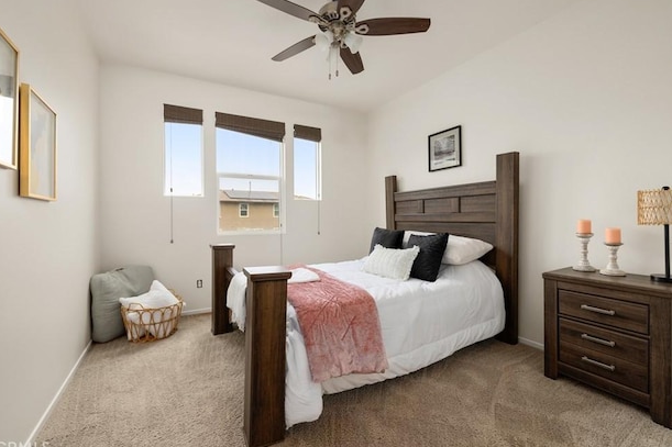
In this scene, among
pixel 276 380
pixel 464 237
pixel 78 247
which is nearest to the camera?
pixel 276 380

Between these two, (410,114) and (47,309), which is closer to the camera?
(47,309)

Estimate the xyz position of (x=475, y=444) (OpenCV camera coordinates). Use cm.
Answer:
(70, 111, 150)

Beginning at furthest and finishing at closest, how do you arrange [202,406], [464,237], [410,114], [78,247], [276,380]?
1. [410,114]
2. [464,237]
3. [78,247]
4. [202,406]
5. [276,380]

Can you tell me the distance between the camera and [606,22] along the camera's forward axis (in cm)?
222

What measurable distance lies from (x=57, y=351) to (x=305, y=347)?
159 centimetres

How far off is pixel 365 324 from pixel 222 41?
2792 mm

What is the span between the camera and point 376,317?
6.21 feet

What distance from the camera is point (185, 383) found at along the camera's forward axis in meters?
2.04

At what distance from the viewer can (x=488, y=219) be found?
2.86 m

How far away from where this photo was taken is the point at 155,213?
338 centimetres

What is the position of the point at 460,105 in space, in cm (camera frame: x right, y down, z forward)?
(136, -129, 327)

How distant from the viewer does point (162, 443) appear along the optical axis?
1.49 meters

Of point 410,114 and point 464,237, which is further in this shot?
point 410,114

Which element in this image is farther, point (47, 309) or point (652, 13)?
point (652, 13)

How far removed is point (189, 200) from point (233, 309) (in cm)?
178

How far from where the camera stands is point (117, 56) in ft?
9.99

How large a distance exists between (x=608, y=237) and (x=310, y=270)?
2.23 metres

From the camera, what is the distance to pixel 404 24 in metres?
2.04

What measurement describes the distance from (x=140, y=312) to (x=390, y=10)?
337 centimetres

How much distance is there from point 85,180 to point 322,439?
9.32 ft

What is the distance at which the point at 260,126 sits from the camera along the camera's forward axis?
3.88 metres

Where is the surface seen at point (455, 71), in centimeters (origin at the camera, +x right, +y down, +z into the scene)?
(132, -168, 330)
